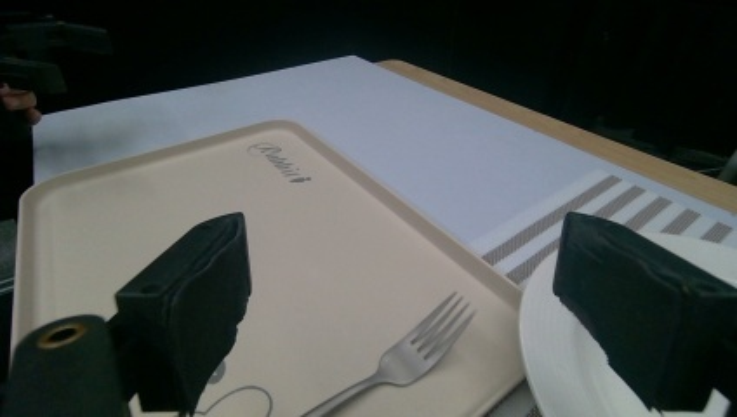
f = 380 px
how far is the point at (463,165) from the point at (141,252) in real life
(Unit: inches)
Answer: Roughly 11.9 in
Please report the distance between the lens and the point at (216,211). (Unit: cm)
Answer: Roughly 32.9 cm
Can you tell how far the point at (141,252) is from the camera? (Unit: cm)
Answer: Roughly 28.7 cm
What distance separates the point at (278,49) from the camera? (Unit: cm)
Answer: Roughly 76.9 cm
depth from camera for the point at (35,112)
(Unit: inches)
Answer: Roughly 15.6 in
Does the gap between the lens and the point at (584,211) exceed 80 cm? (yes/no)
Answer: No
